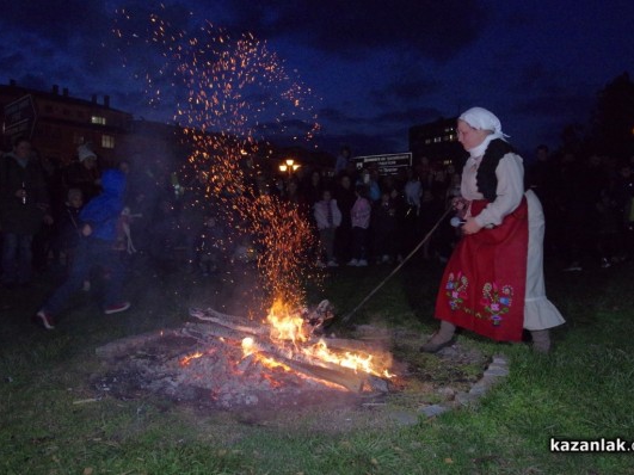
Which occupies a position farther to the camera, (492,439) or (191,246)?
(191,246)

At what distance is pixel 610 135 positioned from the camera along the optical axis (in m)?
45.2

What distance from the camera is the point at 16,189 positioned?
30.4ft

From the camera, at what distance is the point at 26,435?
365 cm

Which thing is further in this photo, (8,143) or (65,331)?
(8,143)

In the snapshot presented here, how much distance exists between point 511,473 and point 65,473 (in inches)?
98.1

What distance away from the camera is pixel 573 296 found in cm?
833

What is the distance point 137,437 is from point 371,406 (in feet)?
5.30

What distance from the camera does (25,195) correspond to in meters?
9.26

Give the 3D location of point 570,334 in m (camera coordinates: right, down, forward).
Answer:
(2.76, 1.06, 6.09)

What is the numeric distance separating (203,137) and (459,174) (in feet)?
19.0

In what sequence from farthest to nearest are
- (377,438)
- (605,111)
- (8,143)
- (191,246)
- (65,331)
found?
(605,111), (8,143), (191,246), (65,331), (377,438)

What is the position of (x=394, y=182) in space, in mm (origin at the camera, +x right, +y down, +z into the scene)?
(1921, -1373, 13946)

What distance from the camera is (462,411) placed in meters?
3.92

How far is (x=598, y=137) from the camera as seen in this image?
46.6 meters

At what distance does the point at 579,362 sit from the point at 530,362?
17.8 inches

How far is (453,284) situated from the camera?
535 cm

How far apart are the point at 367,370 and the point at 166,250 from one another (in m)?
7.50

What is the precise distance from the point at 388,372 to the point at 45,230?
8.82 m

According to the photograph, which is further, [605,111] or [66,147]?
[66,147]

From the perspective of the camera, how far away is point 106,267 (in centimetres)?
726

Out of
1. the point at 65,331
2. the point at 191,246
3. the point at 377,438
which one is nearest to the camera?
the point at 377,438

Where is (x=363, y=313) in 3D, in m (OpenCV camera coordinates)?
(0.60, 0.98, 7.31)
